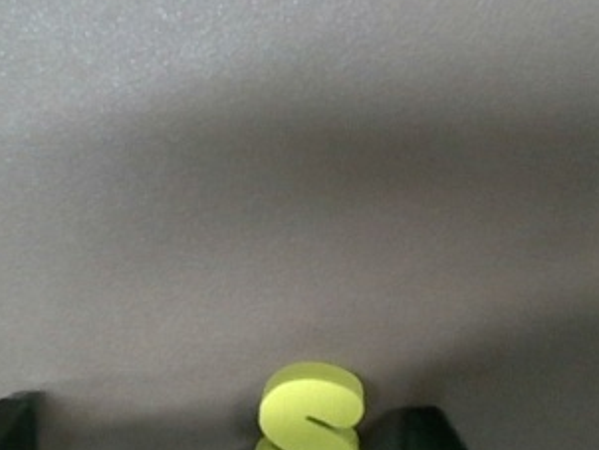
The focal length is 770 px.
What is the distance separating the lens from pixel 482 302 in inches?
5.84

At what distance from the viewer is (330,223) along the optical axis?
14.5 cm

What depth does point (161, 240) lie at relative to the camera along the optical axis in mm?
146

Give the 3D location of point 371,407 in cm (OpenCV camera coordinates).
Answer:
(1.4, 3.5, 15.3)

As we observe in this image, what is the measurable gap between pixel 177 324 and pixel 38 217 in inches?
1.32

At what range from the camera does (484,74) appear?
13.9 cm

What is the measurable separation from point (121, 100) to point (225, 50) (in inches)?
0.84

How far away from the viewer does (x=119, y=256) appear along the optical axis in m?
0.147

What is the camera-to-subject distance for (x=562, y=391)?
0.499 ft

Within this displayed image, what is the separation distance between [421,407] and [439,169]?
4.6 cm

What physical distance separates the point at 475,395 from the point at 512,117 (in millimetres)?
53

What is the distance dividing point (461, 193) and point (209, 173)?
47 mm

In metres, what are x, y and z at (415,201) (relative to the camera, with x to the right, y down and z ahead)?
(0.021, -0.005, 0.144)

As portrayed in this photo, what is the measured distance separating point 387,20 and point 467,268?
0.048m

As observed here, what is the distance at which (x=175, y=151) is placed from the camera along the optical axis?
14.3 centimetres

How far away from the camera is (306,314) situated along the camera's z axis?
0.490 feet

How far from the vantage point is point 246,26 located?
137 mm

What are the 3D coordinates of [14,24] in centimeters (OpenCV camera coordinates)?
(-5.3, -3.7, 13.8)
